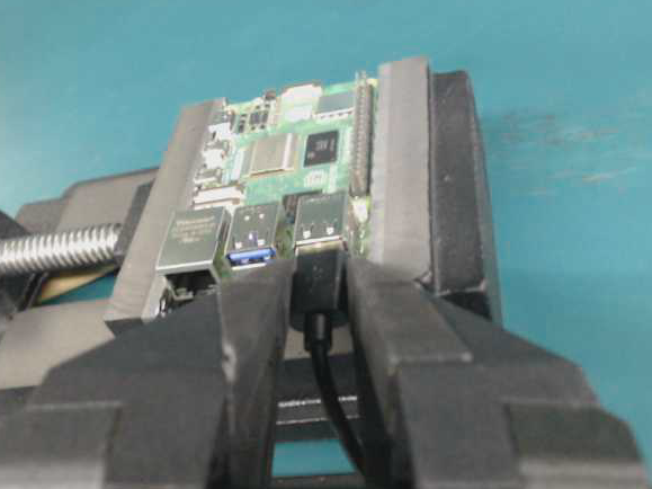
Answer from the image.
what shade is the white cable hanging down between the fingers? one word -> Black
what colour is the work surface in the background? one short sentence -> The work surface is teal.
How far is the PCB near <297, 162> from me, looking through this camera? -> about 22.8 cm
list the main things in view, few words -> Circuit board, vise, gripper fingers, USB plug
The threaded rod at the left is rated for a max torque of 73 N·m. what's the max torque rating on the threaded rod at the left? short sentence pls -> The threaded rod is rated for 73 N·m.
